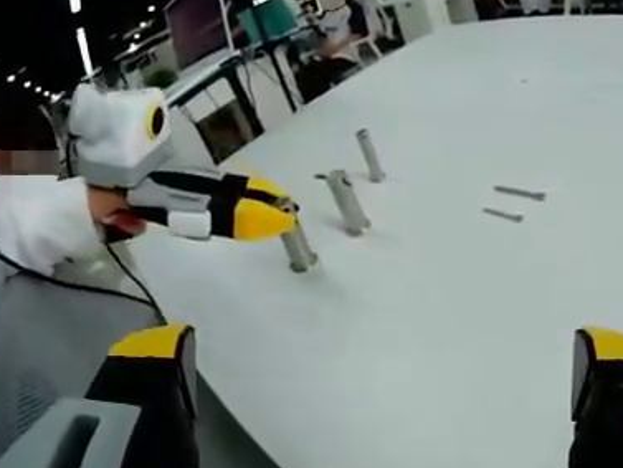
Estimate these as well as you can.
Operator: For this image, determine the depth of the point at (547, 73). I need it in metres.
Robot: 0.436 m.
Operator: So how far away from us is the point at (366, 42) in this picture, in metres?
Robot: 2.392 m.
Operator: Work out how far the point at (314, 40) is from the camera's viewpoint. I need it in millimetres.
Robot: 2394 mm.
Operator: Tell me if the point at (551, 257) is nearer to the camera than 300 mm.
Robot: Yes.
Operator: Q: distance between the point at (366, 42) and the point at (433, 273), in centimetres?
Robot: 262.0 cm.
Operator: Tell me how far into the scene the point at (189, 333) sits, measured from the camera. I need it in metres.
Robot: 0.102 m.
